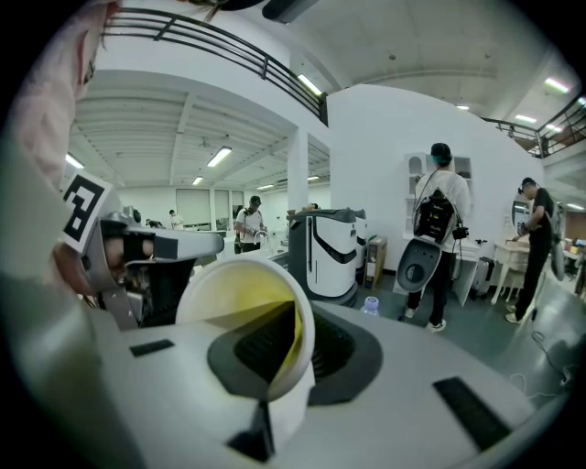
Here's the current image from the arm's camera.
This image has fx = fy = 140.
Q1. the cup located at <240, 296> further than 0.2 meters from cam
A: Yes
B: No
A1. B

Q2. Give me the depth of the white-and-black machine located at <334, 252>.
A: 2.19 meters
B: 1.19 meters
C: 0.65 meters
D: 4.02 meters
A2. B

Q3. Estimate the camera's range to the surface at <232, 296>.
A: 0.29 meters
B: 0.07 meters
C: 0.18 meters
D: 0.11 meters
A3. D

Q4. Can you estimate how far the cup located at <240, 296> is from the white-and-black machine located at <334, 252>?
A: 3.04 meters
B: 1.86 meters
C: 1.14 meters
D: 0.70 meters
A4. C

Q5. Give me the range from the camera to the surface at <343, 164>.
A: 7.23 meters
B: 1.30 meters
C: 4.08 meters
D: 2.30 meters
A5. D

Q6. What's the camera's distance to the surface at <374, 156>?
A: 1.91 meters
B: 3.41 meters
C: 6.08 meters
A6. A

